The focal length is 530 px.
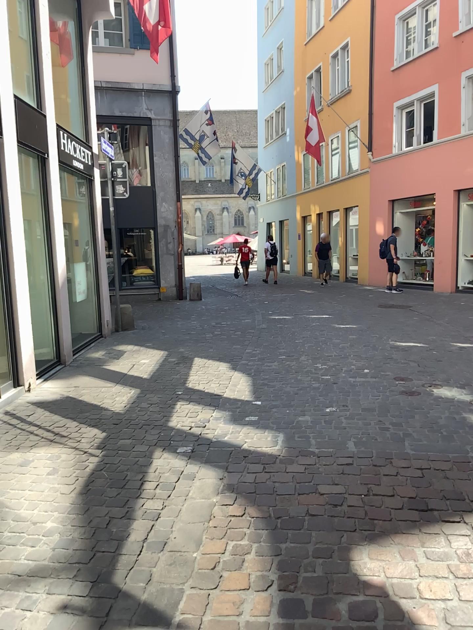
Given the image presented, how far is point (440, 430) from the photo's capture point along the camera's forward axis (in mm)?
3625

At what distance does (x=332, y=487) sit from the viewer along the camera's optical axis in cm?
283

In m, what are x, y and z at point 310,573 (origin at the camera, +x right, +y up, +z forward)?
(0.29, -1.04, 2.10)

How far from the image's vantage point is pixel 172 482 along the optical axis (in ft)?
9.84

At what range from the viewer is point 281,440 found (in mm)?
3564

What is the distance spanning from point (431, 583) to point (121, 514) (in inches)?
58.1

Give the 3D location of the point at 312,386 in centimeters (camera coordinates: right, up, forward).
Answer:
(69, -67, 484)

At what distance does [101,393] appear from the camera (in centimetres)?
484

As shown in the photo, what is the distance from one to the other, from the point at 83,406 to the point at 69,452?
1059 millimetres

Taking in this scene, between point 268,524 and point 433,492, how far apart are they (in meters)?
0.91

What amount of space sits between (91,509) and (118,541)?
0.35m

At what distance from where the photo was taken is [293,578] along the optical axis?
2084mm

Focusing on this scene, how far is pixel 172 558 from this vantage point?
2.28 meters

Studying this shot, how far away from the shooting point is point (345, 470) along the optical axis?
9.97ft

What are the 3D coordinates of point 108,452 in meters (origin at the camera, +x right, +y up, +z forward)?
(-0.85, -0.92, 3.45)

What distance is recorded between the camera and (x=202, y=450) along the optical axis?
3459mm
